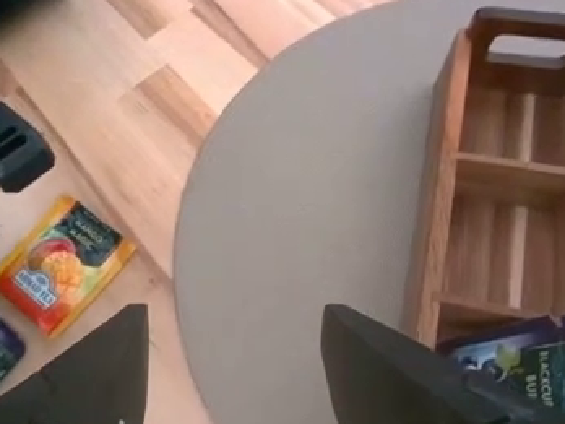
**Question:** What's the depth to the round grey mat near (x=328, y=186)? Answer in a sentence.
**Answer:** Relative to the camera, the round grey mat near (x=328, y=186) sits at a depth of 33.5 cm.

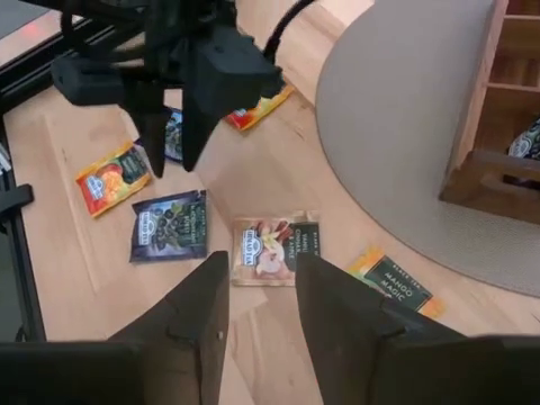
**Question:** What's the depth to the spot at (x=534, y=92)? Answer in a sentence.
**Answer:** Relative to the camera, the spot at (x=534, y=92) sits at a depth of 28.8 cm.

